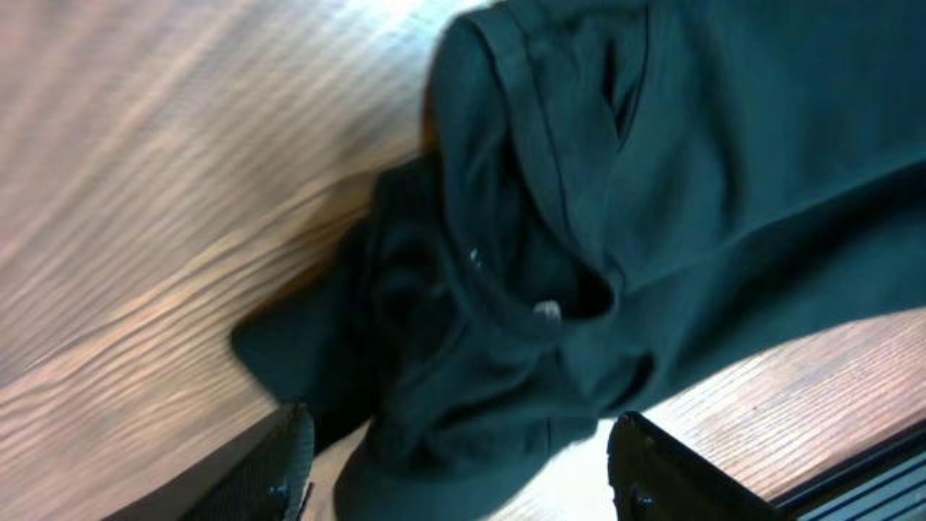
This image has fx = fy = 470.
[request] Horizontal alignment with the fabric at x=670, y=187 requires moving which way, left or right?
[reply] right
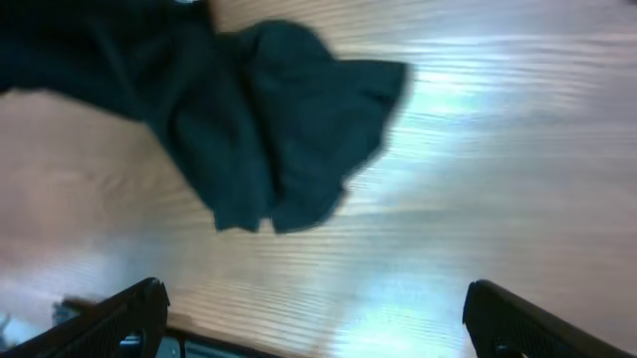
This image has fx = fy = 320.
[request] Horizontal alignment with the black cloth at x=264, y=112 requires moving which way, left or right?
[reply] left
